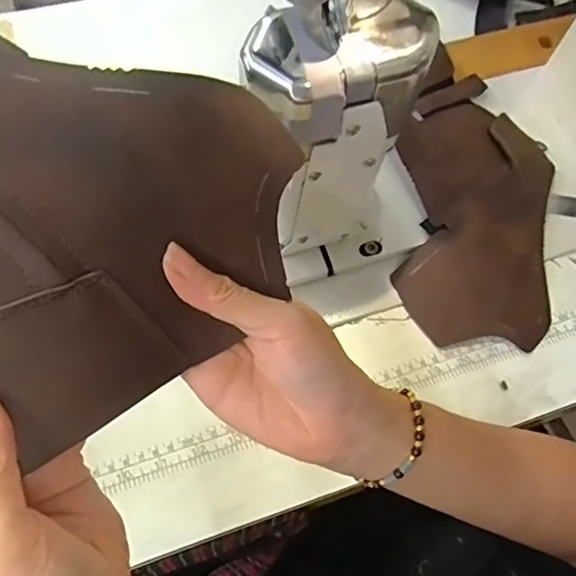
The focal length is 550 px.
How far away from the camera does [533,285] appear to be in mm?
419

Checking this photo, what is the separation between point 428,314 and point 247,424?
213mm

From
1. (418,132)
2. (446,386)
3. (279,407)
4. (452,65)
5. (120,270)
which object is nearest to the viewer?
(120,270)

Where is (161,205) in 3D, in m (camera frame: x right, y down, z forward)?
(-0.051, -0.032, 0.227)

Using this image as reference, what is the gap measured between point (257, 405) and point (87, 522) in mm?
90

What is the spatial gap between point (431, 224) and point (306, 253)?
102mm

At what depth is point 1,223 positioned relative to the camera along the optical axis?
20.7 cm

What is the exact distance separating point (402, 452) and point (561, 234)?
0.913 feet

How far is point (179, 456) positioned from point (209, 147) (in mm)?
215

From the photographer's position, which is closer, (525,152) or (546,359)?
(546,359)

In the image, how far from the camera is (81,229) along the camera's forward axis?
216 millimetres

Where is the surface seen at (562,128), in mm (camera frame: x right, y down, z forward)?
(247, -141, 499)

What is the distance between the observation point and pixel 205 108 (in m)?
0.236

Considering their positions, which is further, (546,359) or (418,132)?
(418,132)

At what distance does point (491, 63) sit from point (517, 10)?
123mm

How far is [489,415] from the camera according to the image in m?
0.381

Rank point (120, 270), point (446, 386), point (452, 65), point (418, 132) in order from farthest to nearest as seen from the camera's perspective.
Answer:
point (452, 65) > point (418, 132) > point (446, 386) > point (120, 270)

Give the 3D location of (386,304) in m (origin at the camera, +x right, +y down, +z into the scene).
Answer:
(0.077, 0.014, 0.420)

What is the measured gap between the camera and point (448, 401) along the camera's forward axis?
1.264 ft

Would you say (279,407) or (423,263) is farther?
(423,263)

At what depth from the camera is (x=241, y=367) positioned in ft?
0.837

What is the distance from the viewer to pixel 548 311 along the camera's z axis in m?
0.414

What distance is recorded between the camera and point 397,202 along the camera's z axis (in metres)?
0.447
